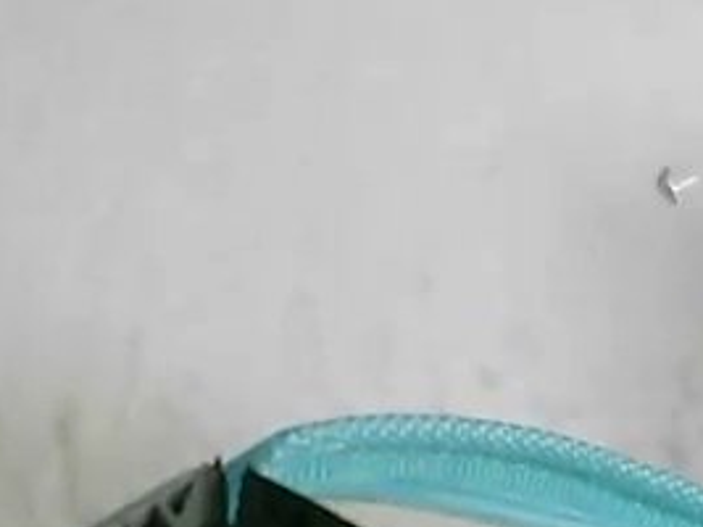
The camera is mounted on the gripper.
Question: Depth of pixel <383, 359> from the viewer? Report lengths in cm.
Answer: 40.8

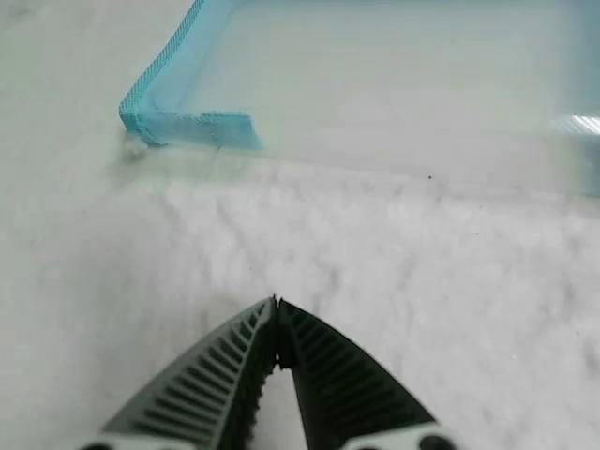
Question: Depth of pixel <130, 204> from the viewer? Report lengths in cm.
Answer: 21.8

